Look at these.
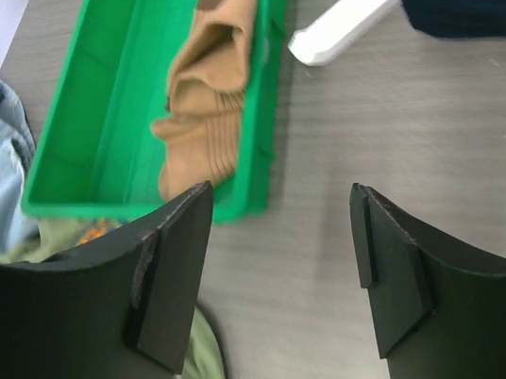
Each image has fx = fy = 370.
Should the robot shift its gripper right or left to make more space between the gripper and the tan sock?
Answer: Right.
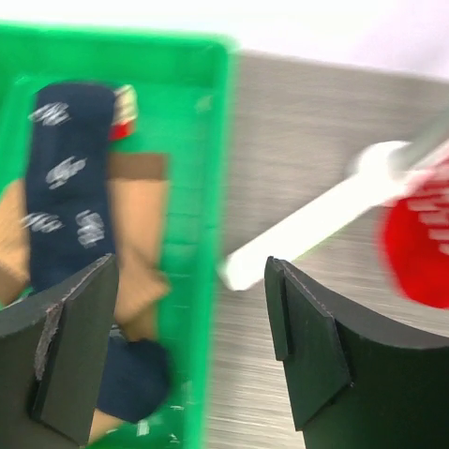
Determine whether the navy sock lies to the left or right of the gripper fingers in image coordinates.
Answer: Left.
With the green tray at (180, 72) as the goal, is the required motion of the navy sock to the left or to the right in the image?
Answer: Right.
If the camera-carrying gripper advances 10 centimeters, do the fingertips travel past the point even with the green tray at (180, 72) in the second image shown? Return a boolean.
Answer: False
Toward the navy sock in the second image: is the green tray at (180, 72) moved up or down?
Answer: Down.
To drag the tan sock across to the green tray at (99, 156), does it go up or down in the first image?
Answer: Down.
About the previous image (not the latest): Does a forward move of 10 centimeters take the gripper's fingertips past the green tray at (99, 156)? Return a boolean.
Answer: False
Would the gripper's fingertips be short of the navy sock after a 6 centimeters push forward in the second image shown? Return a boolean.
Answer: True
